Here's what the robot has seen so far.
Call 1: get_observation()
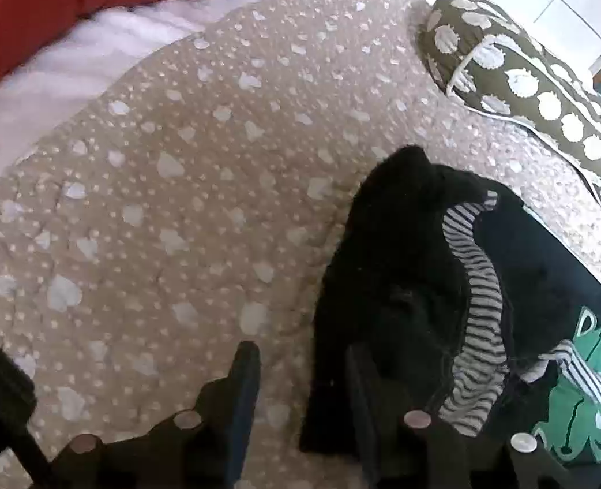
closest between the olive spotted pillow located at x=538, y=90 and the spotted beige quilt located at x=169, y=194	the spotted beige quilt
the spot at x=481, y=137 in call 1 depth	13 in
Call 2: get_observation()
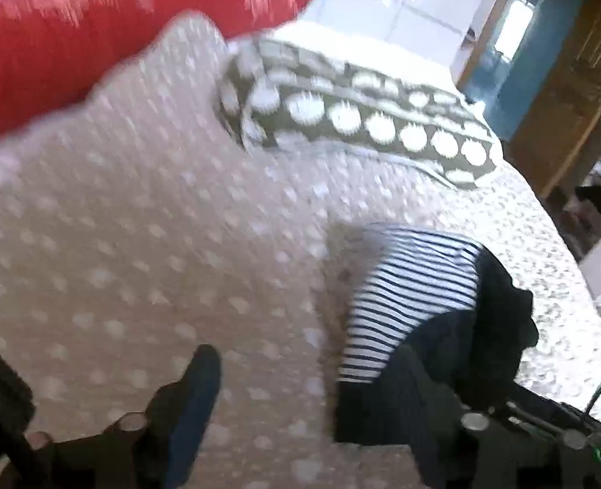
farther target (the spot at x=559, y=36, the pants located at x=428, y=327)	the spot at x=559, y=36
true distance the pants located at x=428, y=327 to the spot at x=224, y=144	12 in
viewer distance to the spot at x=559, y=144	80 in
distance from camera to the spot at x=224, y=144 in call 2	16 in
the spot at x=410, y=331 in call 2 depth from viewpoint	9 in
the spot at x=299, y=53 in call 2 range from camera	17 in
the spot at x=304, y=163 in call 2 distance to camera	17 in
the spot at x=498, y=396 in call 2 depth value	7 in
